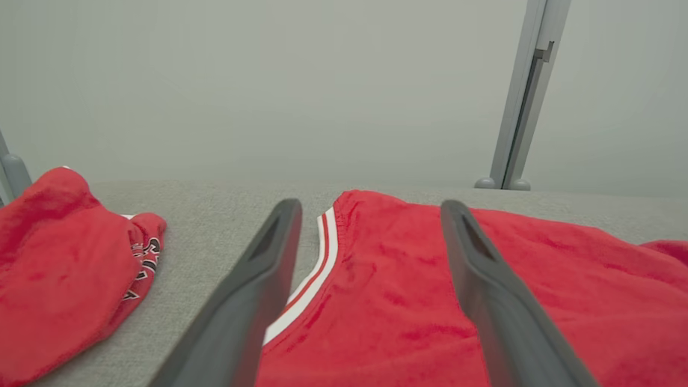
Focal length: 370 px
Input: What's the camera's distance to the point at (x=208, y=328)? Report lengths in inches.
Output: 2.7 inches.
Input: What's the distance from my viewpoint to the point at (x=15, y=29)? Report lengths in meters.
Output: Close to 0.678 meters.
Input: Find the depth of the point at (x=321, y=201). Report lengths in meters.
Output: 0.393 meters or so.
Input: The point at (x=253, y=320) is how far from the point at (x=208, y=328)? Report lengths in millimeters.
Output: 8 millimeters or so.
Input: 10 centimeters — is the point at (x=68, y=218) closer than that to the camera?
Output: nope
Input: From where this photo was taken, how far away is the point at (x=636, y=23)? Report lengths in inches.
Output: 21.6 inches or so.
